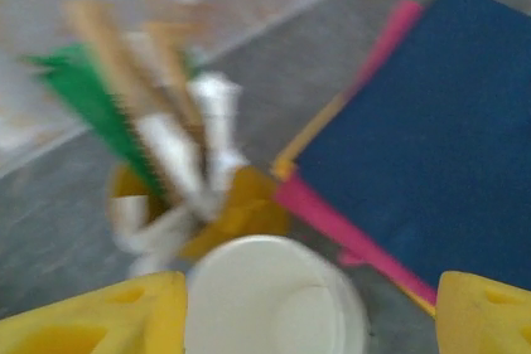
Input: The dark blue sheet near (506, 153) closer than 500 mm to the fingertips? Answer yes or no.
Output: Yes.
